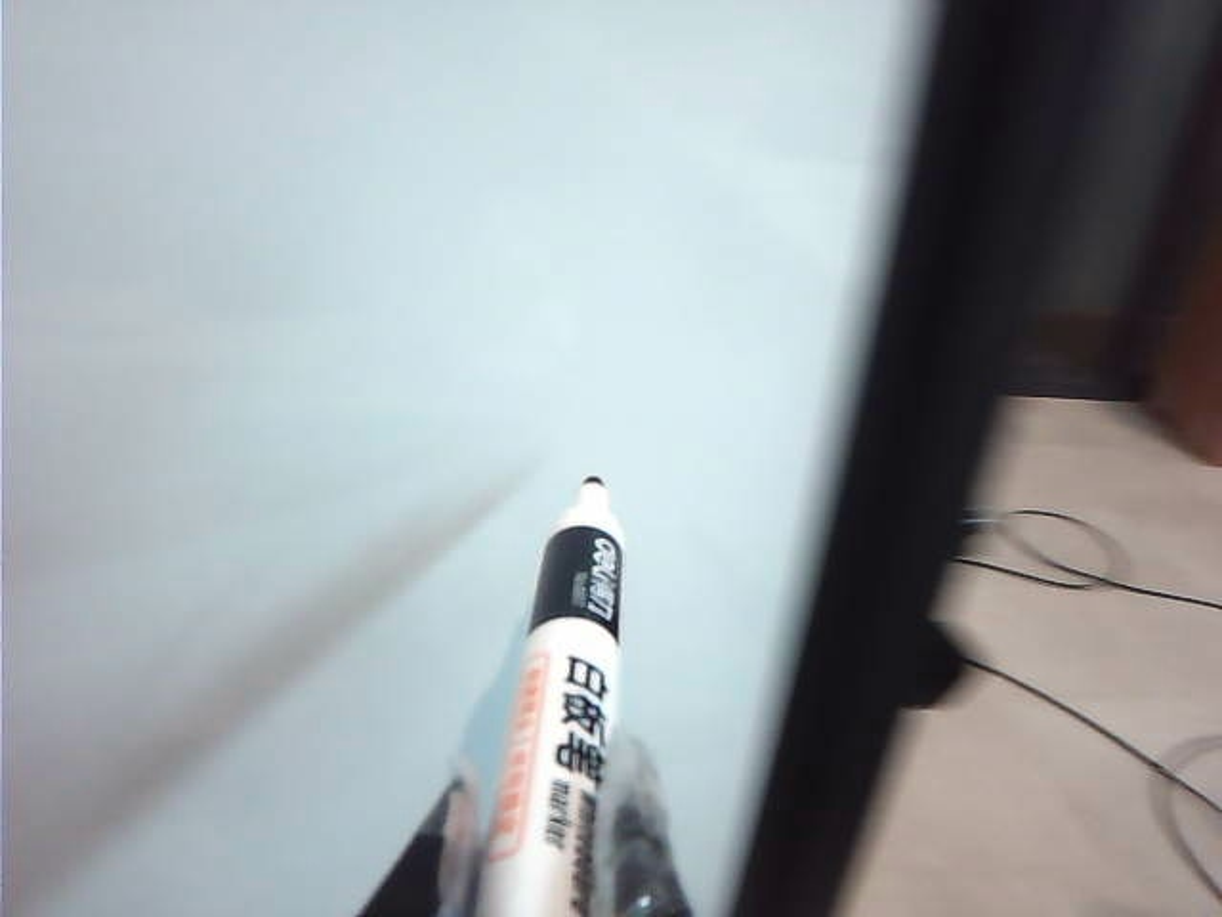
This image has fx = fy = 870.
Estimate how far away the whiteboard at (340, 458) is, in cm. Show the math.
Real size ≈ 19.0 cm
Edge pixels: (12, 458), (829, 458)
Size in the image = 829 - 12 = 817 px
Distance = focal length · real size / size in the image = 870 · 19.0 / 817 = 20.2 cm
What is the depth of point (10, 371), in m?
0.185
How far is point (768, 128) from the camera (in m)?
0.180
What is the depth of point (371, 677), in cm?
24.1
